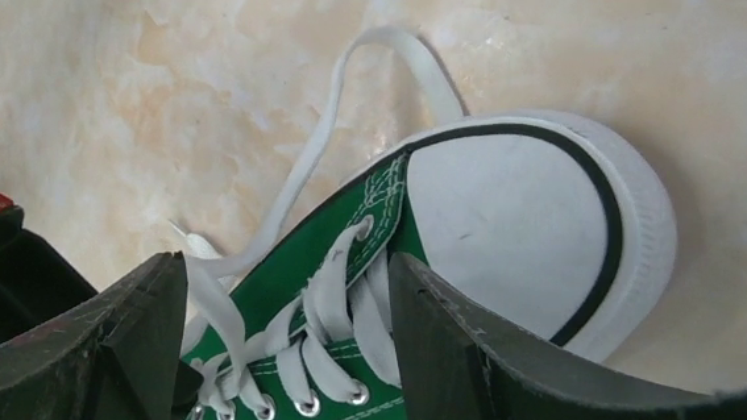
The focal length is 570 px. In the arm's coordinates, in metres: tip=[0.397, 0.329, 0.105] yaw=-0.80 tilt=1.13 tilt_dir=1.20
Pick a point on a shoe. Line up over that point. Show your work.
Shoe: at (517, 195)
Spot straight below the gripper: (362, 261)
Offset right in the image ≈ 0.047 m
Offset up in the image ≈ 0.018 m
Image right, in the arm's axes = (cos(yaw), sin(yaw)) = (cos(-0.80), sin(-0.80)) = (0.697, -0.717)
Image up, in the arm's axes = (-sin(yaw), cos(yaw)) = (0.717, 0.697)
Move = offset right * image right + offset up * image up = 0.047 * (0.697, -0.717) + 0.018 * (0.717, 0.697) = (0.046, -0.021) m
Target = tip + move = (0.397, 0.329) + (0.046, -0.021) = (0.443, 0.308) m
Distance to move = sqrt(0.046^2 + (-0.021)^2) = 0.051 m
Lined up already (within 0.02 m)? 0.051 >= 0.02, so no
